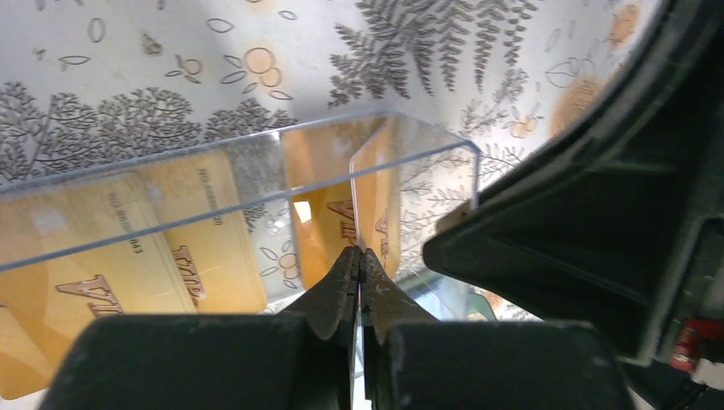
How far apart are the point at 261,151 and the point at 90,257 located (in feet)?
0.244

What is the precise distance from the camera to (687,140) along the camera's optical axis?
3.13 inches

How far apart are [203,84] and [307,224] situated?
73 millimetres

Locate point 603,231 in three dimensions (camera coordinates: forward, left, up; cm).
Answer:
(10.7, -7.1, -0.6)

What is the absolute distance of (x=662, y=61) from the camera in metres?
0.074

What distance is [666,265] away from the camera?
0.090 metres

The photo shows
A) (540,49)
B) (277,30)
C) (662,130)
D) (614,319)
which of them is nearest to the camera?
(662,130)

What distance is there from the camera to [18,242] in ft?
0.412

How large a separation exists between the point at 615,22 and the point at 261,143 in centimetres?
21.2

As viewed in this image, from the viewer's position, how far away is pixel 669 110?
3.10 inches

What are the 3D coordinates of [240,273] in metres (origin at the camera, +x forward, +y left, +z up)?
(0.169, 0.057, -0.030)

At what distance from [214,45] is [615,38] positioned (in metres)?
0.223

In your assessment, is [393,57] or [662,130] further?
[393,57]

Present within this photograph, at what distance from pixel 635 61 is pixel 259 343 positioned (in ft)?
0.403

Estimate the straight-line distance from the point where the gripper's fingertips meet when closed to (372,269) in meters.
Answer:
0.034

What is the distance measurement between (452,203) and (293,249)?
0.097 meters

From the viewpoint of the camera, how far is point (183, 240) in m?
0.149

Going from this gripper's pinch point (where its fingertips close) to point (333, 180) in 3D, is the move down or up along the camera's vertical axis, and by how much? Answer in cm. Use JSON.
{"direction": "up", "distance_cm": 3.0}

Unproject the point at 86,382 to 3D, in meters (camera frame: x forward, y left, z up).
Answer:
(0.030, 0.023, -0.014)

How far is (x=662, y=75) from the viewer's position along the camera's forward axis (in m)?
0.073

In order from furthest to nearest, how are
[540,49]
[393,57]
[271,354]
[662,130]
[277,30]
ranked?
[540,49] > [393,57] > [277,30] > [662,130] > [271,354]

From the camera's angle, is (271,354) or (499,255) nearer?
(271,354)

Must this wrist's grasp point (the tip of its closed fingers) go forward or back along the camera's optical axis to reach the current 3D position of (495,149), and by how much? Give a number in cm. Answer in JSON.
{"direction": "forward", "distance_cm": 6.5}

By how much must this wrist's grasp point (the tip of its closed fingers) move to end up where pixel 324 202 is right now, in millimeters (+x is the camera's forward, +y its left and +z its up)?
(14, 15, 21)

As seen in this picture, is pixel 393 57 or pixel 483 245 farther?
pixel 393 57

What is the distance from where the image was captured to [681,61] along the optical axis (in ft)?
0.233

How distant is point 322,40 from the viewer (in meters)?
0.149
